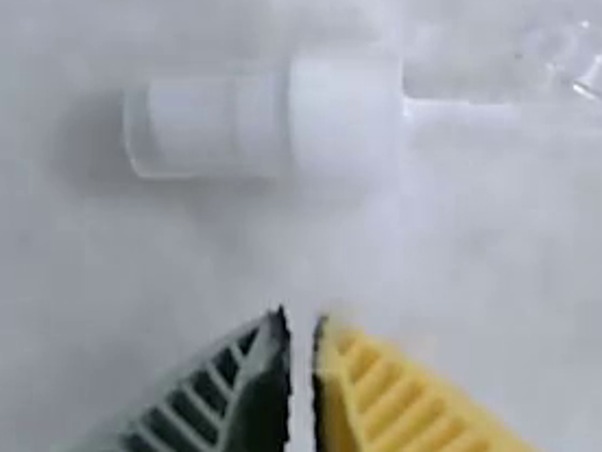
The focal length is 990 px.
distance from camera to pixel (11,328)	160 mm
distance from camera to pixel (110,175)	159 mm
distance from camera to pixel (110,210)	159 mm
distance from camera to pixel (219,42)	157 mm
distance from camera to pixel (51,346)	160 mm
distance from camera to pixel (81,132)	159 mm
